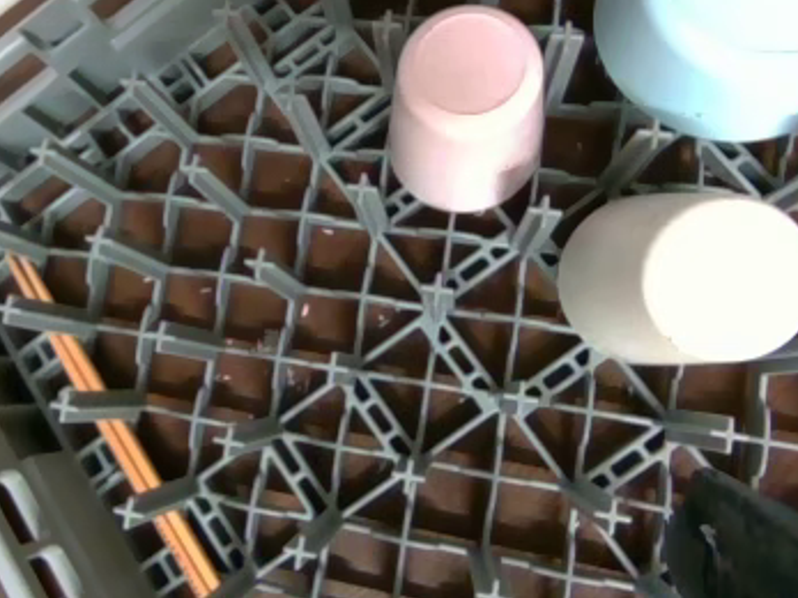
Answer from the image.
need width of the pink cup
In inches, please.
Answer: About 2.3 inches.
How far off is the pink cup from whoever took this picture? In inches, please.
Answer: It's 11.6 inches away.
